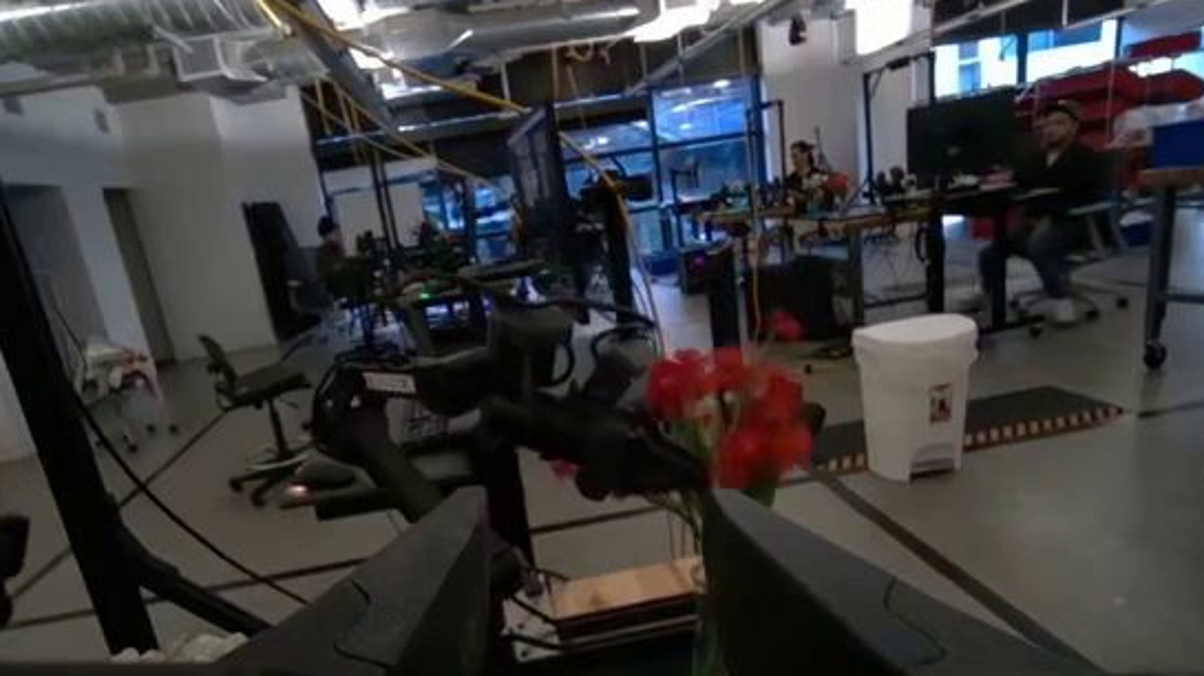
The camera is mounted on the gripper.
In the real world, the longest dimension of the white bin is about 0.66 metres.
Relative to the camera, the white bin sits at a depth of 2.84 metres.
